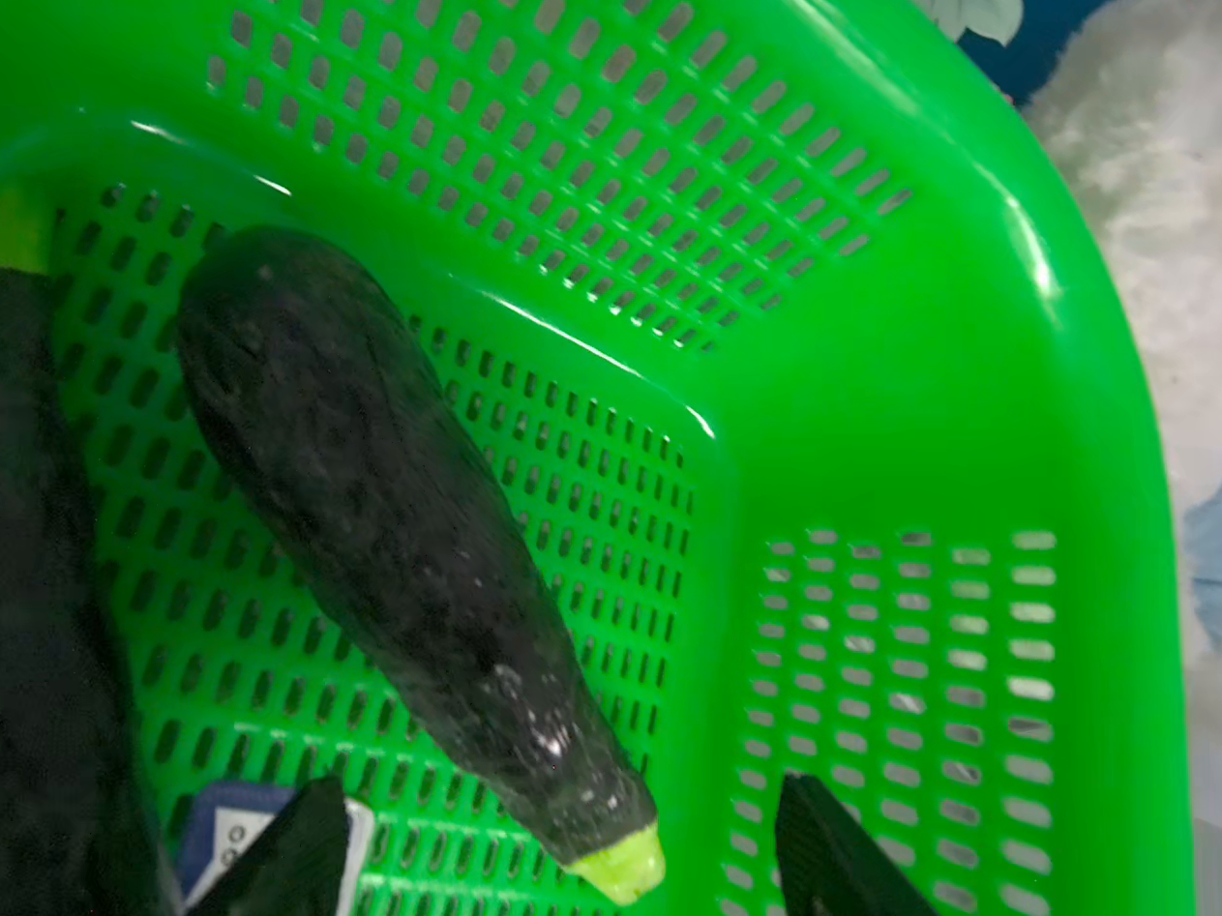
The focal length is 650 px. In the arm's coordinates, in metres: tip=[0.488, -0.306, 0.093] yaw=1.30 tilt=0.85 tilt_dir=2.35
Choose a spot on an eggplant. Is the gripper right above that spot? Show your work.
Eggplant: at (338, 440)
Spot straight below the gripper: (490, 765)
Gap right in the image ≈ -0.034 m
Gap up in the image ≈ 0.053 m
Image right, in the arm's axes = (cos(yaw), sin(yaw)) = (cos(1.30), sin(1.30)) = (0.267, 0.964)
Image up, in the arm's axes = (-sin(yaw), cos(yaw)) = (-0.964, 0.267)
Move = gap right × image right + gap up × image up = -0.034 × (0.267, 0.964) + 0.053 × (-0.964, 0.267) = (-0.060, -0.019) m
New position = tip + move = (0.488, -0.306) + (-0.060, -0.019) = (0.428, -0.325) m
Length of the move = √((-0.060)² + (-0.019)²) = 0.063 m
Lined up (within 0.02 m)? 0.063 ≥ 0.02, so no
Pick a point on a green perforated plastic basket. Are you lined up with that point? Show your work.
Green perforated plastic basket: at (718, 226)
Spot straight below the gripper: (490, 765)
Gap right in the image ≈ 0.040 m
Gap up in the image ≈ 0.104 m
Image right, in the arm's axes = (cos(yaw), sin(yaw)) = (cos(1.30), sin(1.30)) = (0.267, 0.964)
Image up, in the arm's axes = (-sin(yaw), cos(yaw)) = (-0.964, 0.267)
Move = gap right × image right + gap up × image up = 0.040 × (0.267, 0.964) + 0.104 × (-0.964, 0.267) = (-0.090, 0.066) m
New position = tip + move = (0.488, -0.306) + (-0.090, 0.066) = (0.398, -0.240) m
Length of the move = √((-0.090)² + 0.066²) = 0.112 m
Lined up (within 0.02 m)? 0.112 ≥ 0.02, so no
